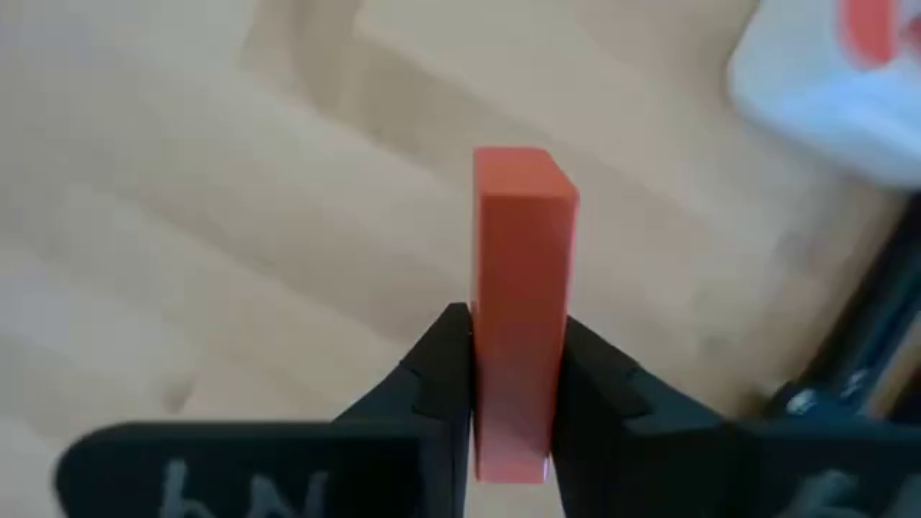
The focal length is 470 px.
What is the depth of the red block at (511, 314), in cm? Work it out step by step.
Physical span: about 1.5 cm
Edge pixels: (473, 314), (566, 316)
Apparent span = sqrt((566 - 473)^2 + (316 - 314)^2) = 93 px
Depth = focal length * physical span / apparent span = 470 * 1.5 / 93 = 7.6 cm
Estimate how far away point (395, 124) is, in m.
0.257
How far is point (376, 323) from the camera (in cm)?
26.4
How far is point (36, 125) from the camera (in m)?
0.258
